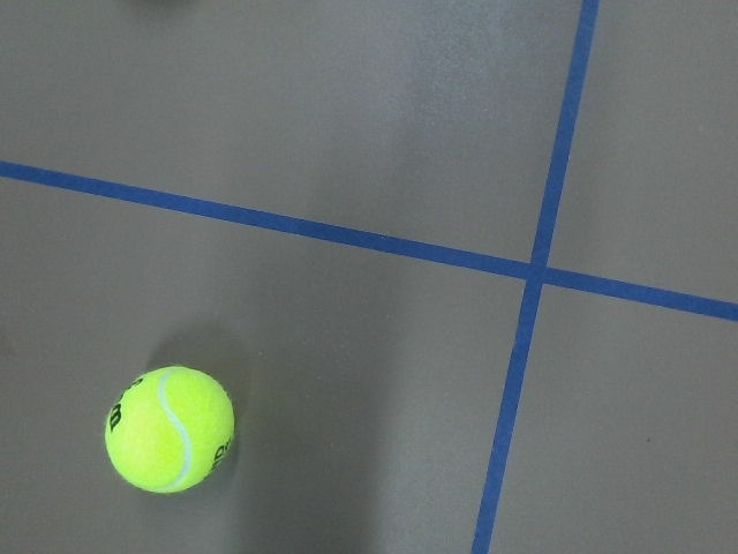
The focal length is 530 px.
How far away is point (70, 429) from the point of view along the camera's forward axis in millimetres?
347

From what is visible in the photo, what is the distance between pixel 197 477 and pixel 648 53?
359mm

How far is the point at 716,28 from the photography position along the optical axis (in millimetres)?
319

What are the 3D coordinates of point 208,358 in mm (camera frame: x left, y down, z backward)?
(103, 53, -341)

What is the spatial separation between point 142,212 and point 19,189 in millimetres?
87

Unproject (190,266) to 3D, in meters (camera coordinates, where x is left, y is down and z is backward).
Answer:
(0.115, -0.006, -0.343)

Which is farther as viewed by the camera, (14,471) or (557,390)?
(14,471)

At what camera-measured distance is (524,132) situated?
0.327m

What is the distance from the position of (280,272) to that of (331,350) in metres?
0.059

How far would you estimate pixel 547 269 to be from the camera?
326 millimetres

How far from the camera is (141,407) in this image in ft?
0.918

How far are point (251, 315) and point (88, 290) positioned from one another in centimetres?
11.1

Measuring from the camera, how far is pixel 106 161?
34.9cm

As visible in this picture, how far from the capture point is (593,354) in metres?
0.322

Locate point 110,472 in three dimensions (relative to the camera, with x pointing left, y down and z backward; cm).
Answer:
(16.8, 12.8, -34.5)

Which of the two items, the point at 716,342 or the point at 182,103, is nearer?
the point at 716,342

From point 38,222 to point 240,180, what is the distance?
0.139m

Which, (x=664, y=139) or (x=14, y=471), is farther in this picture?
(x=14, y=471)

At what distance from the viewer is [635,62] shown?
1.057 ft

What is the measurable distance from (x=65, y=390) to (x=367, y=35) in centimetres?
30.2

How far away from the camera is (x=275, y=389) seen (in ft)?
1.106
